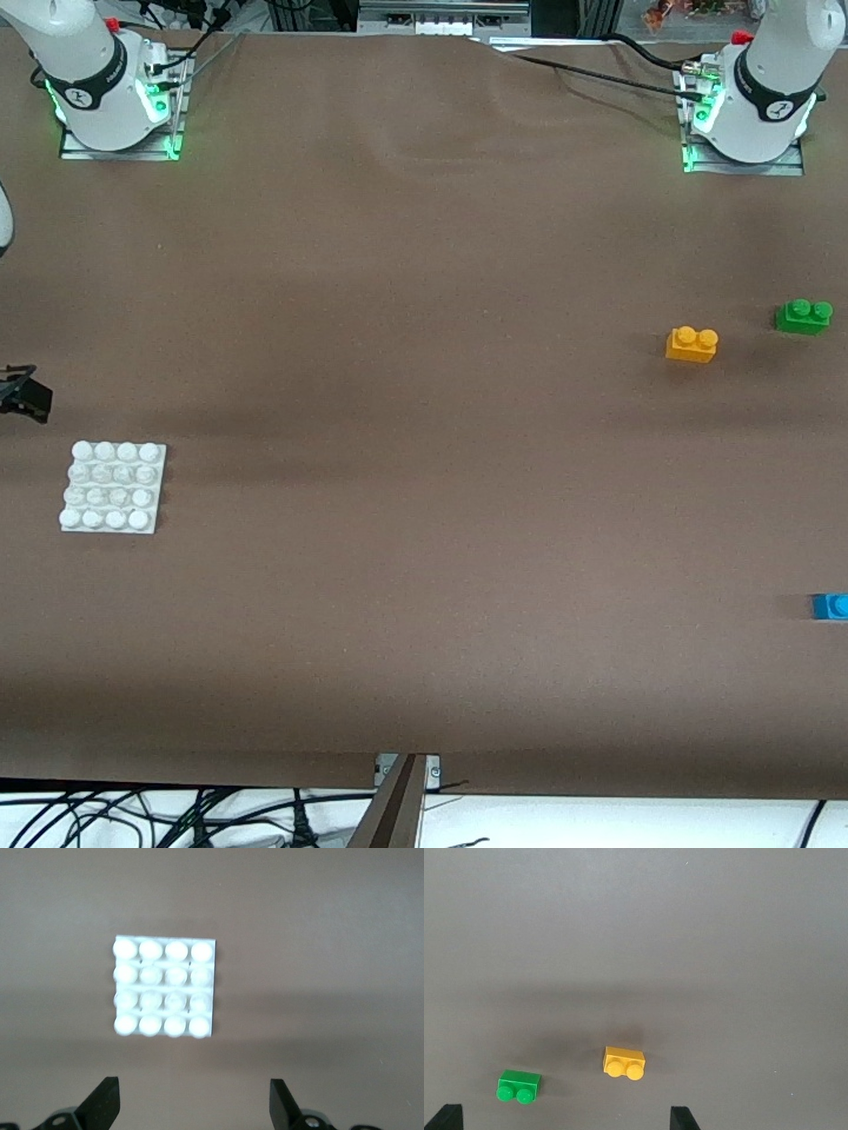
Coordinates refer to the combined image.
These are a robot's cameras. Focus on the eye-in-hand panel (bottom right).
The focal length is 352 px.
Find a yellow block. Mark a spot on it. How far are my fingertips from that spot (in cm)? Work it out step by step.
Where the fingertips would meet: at (568, 1113), depth: about 16.4 cm
Yellow block: at (624, 1063), depth: about 55.5 cm
Ahead = object depth - fingertip depth = 55.5 - 16.4 = 39.1 cm
Right of the fingertips: about 6.4 cm
Down from the fingertips: about 6.8 cm
Total distance = sqrt(ahead^2 + right^2 + down^2) = sqrt(39.1^2 + 6.4^2 + 6.8^2) = 40.2 cm
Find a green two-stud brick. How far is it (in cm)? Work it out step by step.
Position in the image: (520, 1087)
Edge pixels: (497, 1084), (538, 1090)
Size in pixels = sqrt((538 - 497)^2 + (1090 - 1084)^2) = 41 px
Physical size: about 6.7 cm
Distance from the camera = focal length * physical size / size in pixels = 352 * 6.7 / 41 = 57.5 cm
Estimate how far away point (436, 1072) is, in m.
0.598
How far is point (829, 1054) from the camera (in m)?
0.589
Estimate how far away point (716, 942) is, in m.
0.555
